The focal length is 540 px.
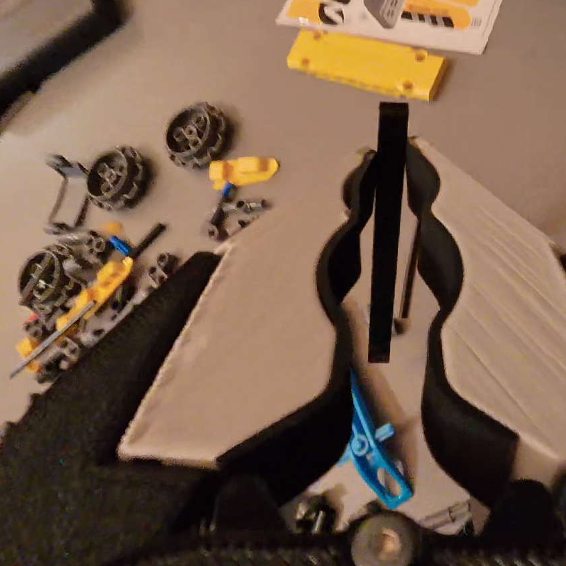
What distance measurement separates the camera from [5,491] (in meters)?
0.072

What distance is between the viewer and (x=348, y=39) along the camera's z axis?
0.883 feet

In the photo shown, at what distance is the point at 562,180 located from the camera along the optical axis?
208mm

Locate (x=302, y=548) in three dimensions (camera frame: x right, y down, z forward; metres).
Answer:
(0.003, 0.025, 0.057)

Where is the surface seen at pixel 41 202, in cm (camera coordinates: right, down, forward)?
(-14.7, -5.7, 37.9)

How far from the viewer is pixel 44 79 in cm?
40.4

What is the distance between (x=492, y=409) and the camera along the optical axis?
0.225ft

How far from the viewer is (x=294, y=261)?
3.76 inches

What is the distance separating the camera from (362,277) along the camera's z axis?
0.822 feet

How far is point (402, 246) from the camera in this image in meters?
0.243

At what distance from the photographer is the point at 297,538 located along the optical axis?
58 mm

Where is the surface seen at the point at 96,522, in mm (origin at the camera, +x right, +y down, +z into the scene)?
(-18, 24, 67)
